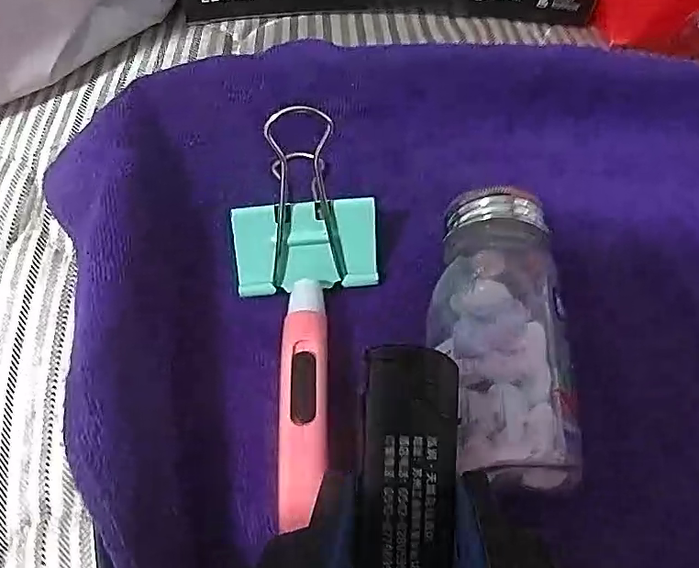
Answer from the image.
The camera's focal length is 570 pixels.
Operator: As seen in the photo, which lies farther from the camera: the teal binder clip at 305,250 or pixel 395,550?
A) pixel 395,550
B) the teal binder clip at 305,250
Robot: B)
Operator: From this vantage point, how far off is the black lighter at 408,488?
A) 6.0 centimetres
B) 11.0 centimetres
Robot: B)
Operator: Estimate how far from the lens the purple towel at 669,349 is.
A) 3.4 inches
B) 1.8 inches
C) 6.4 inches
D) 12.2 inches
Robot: C)
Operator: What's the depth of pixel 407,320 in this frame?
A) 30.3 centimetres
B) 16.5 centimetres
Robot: B)
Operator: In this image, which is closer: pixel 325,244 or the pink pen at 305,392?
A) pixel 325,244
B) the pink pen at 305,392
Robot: B)
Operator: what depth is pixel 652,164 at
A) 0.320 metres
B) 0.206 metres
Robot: B)
